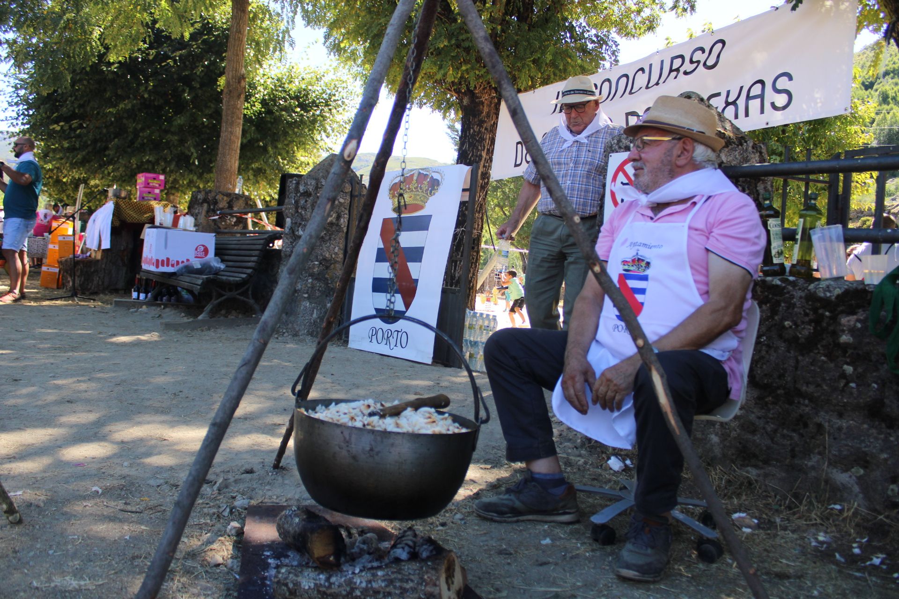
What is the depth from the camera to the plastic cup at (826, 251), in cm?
297.9
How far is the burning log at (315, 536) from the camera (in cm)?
200.6
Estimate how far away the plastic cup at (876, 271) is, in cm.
394.2
